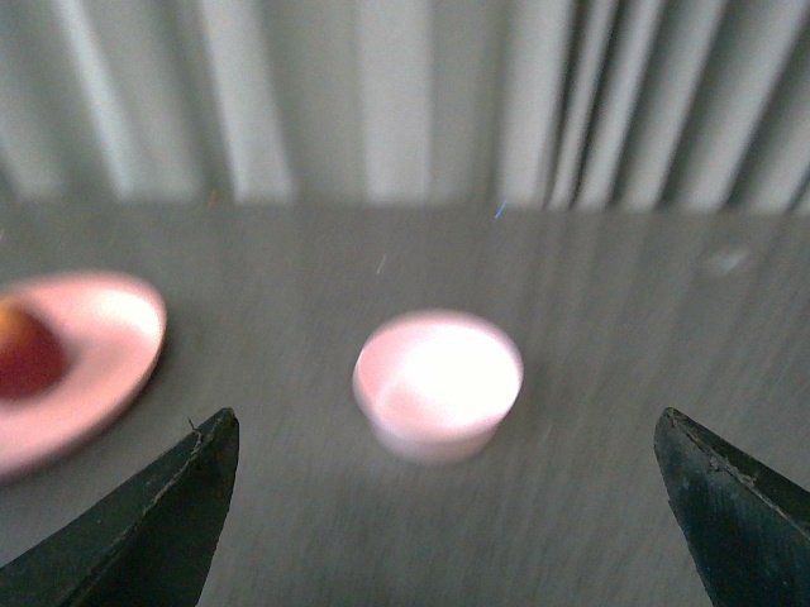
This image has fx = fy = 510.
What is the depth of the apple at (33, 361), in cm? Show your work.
Actual span: about 6.1 cm
Endpoints: (33, 316), (33, 395)
Span in pixels = 395 - 316 = 79 px
Distance from the camera = focal length * actual span / span in pixels = 510 * 6.1 / 79 = 39.4 cm
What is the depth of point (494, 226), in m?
0.65
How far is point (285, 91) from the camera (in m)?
0.64
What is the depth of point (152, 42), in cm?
60.8
